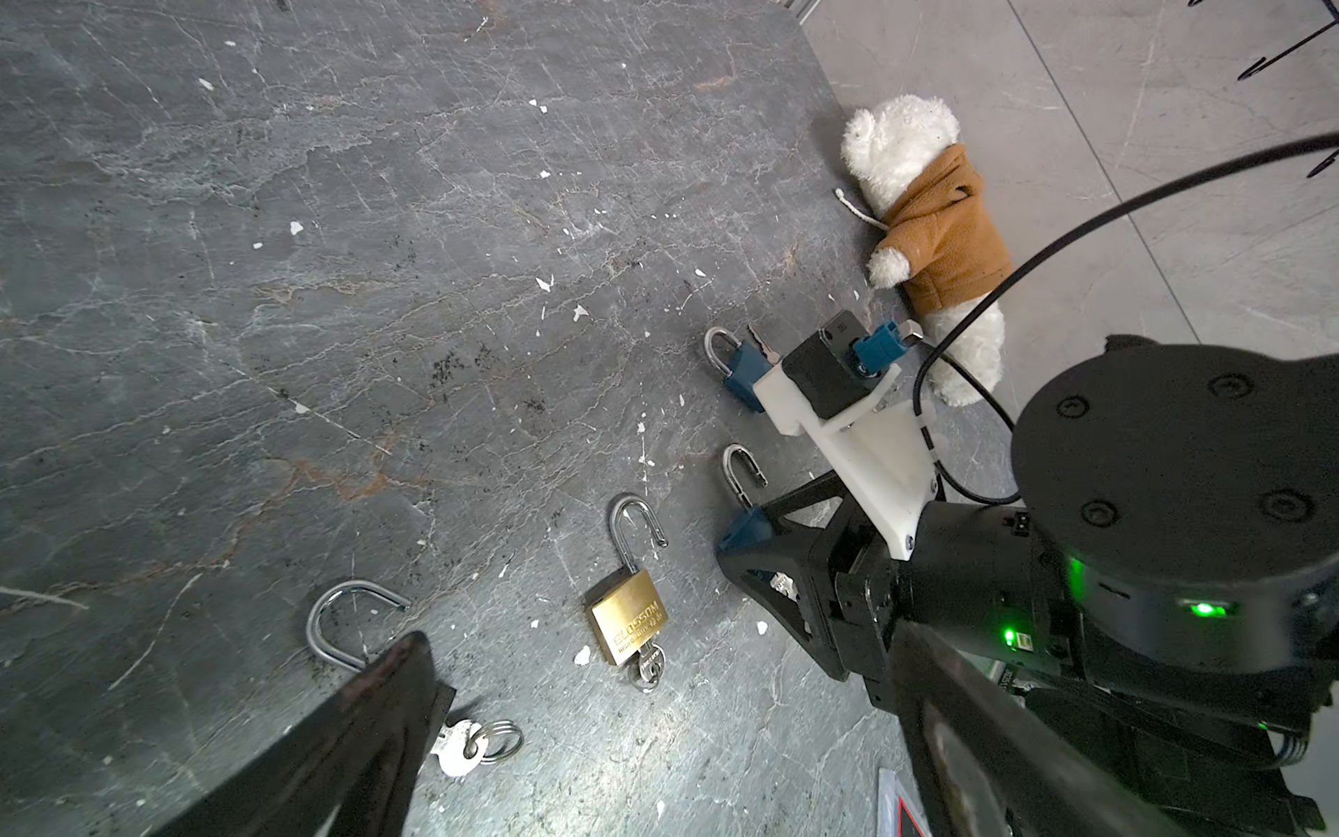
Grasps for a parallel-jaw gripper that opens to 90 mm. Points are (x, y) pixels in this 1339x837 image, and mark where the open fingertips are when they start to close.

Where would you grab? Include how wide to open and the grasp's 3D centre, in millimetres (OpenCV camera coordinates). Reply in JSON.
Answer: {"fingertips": [[415, 658], [550, 774]], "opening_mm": 71, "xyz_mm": [-72, 118, 183]}

